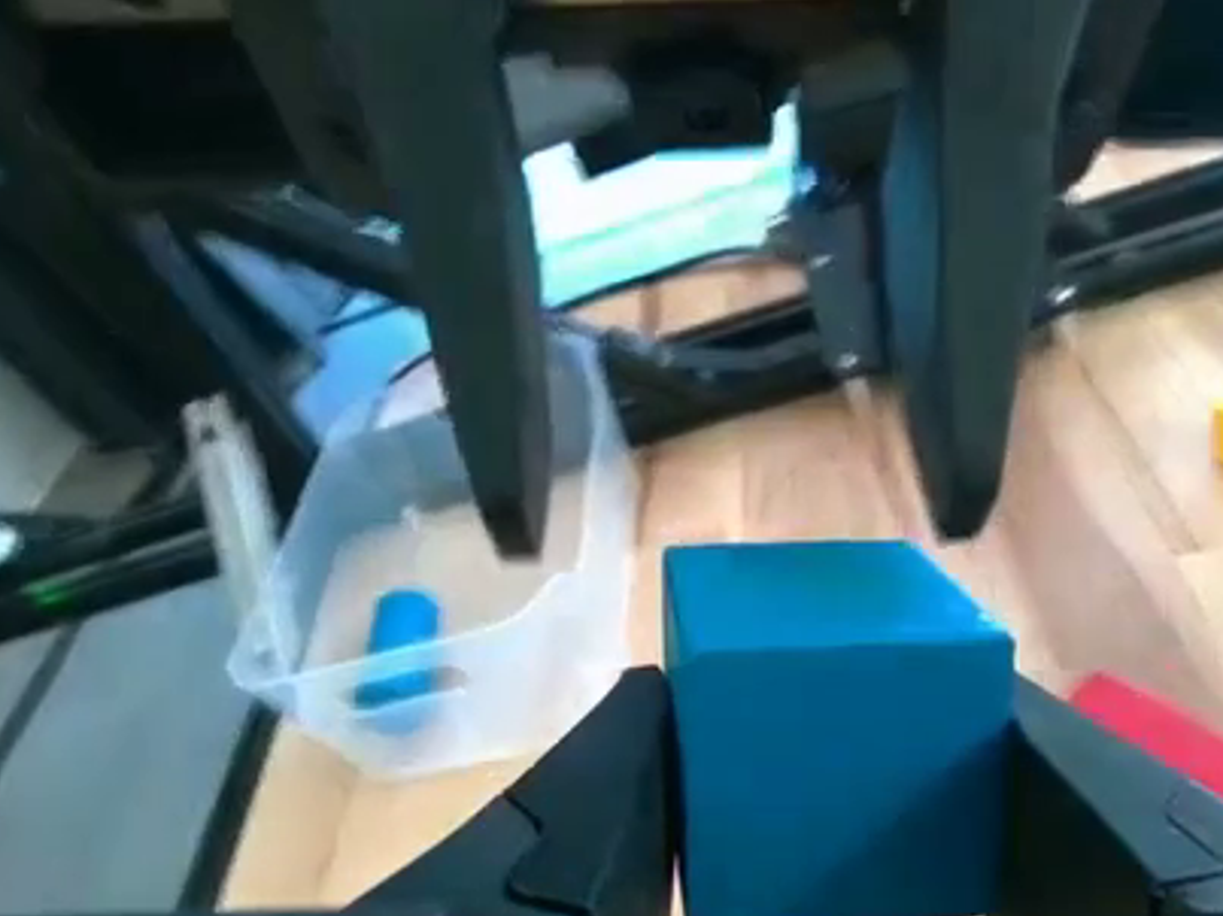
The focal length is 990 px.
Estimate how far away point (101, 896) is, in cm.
159.1
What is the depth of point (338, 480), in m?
0.489
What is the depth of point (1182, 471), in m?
0.404
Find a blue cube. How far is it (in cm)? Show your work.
Pixel: (833, 729)
Edge pixels: (679, 744), (1012, 721)
Apparent size = √((1012 − 679)² + (744 − 721)²) = 334 px
Physical size ≈ 3.0 cm
Distance from the camera = focal length × physical size / apparent size = 990 × 3.0 / 334 = 8.9 cm
